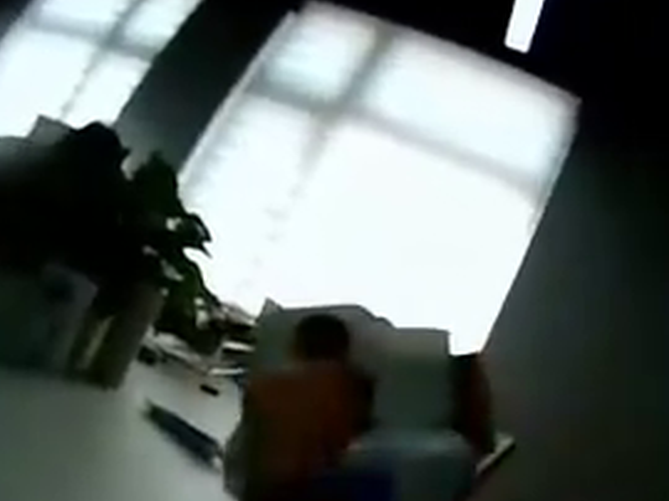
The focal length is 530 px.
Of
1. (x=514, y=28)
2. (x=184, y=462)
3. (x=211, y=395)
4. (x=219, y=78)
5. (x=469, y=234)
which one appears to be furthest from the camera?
(x=219, y=78)

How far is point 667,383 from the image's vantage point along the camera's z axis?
6.529ft

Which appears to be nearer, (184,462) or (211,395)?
(184,462)

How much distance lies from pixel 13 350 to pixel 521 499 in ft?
7.100

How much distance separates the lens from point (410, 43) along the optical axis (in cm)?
301.2

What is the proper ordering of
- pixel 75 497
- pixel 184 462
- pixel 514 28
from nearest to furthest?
pixel 75 497 → pixel 184 462 → pixel 514 28

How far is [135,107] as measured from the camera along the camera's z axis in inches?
124.04

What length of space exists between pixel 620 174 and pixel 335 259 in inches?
61.93

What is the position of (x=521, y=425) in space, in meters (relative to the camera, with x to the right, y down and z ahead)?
(0.853, 0.794, 2.184)

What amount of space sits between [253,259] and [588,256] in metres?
1.721

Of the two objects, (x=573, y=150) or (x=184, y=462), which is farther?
(x=573, y=150)

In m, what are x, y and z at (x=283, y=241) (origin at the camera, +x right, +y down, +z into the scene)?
(-0.270, -0.049, 2.762)

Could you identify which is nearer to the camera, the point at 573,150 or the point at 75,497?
the point at 75,497

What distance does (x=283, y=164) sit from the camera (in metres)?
2.886

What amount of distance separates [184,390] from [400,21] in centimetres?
277.4

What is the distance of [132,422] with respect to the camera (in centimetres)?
64.0

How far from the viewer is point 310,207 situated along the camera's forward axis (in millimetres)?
2793

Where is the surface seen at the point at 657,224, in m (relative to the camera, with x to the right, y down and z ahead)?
(1.604, -0.183, 2.260)

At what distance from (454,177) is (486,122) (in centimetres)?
39.7

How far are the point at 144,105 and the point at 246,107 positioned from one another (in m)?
0.713

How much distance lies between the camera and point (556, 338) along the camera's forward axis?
2.284 metres

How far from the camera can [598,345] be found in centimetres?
218.3

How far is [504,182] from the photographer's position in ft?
8.807
